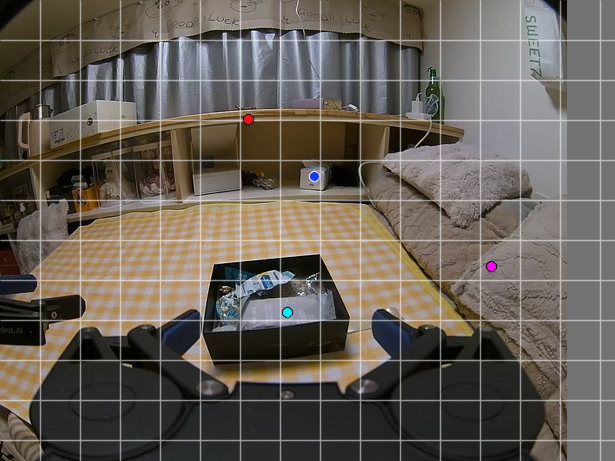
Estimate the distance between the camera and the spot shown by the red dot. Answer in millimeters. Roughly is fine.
730

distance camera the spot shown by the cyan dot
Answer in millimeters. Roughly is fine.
364

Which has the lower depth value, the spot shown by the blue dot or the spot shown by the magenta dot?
spot shown by the magenta dot

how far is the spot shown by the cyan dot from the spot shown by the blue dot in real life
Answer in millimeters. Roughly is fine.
645

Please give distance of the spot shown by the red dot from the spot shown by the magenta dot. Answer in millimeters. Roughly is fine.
738

